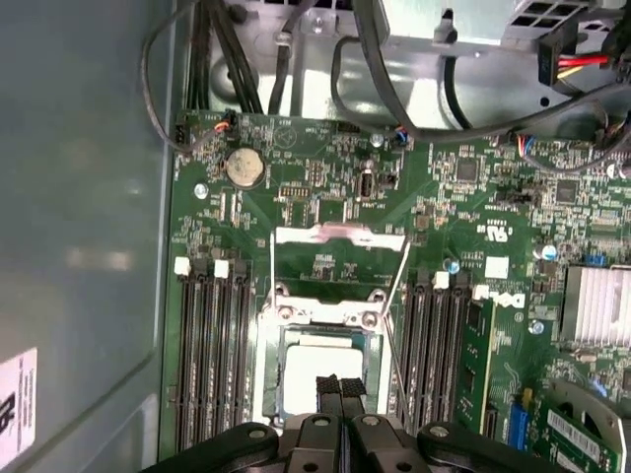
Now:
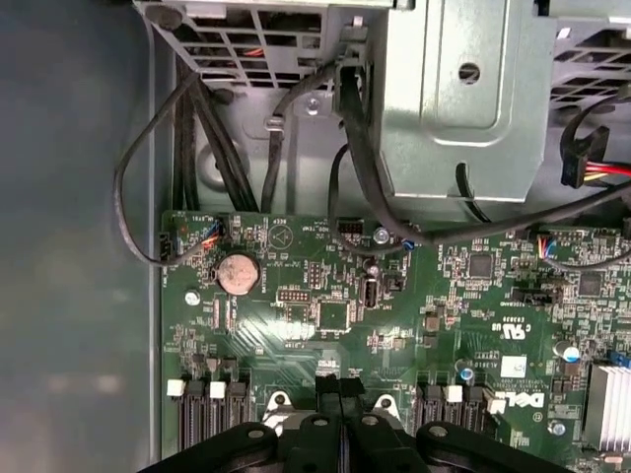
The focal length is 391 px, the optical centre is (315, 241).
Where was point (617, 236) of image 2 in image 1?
[590, 149]
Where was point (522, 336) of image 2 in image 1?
[504, 239]
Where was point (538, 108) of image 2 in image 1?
out of view
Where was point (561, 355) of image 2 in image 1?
[540, 256]
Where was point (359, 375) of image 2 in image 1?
[353, 270]
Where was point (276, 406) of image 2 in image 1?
[275, 297]
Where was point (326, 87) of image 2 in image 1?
[331, 3]
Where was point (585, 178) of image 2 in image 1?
[558, 75]
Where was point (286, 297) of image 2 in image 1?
[288, 192]
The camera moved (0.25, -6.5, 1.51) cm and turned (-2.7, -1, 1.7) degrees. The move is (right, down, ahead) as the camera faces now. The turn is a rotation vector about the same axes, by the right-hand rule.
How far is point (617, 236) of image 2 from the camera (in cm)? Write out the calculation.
Match in image 1: (590, 149)
Lens distortion: small
With the camera's turn undone = (590, 149) rotated by (2.7, 1, -1.7) degrees = (601, 120)
Parallax in y = 120 - 236 = -116 px
Pixels from centre = 120 - 241 = -121 px
Depth = (focal length * move down - pixels from centre * move ahead) / parallax = (391 * (-6.5) - (-121) * 1.51) / (-116) = (-2541.5 - (-182.71)) / (-116) = -2358.79 / (-116) = 20.3 cm
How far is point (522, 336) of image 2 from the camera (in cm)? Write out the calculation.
Match in image 1: (504, 239)
Lens distortion: small
With the camera's turn undone = (504, 239) rotated by (2.7, 1, -1.7) degrees = (512, 215)
Parallax in y = 215 - 336 = -121 px
Pixels from centre = 215 - 241 = -26 px
Depth = (focal length * move down - pixels from centre * move ahead) / parallax = (391 * (-6.5) - (-26) * 1.51) / (-121) = (-2541.5 - (-39.26)) / (-121) = -2502.24 / (-121) = 20.7 cm
